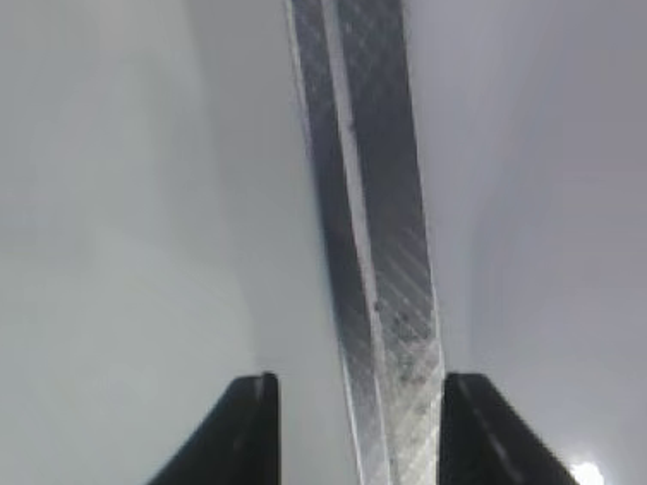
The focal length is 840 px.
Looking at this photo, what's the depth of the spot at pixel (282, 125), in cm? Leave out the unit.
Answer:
14.5
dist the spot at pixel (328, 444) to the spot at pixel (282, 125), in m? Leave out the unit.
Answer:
0.065
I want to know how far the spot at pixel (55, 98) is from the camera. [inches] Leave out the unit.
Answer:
5.9
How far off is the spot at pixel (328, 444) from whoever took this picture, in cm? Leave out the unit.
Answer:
16.7
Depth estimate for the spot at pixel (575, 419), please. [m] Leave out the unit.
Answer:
0.157
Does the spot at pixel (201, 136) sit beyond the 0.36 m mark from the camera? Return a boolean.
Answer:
false
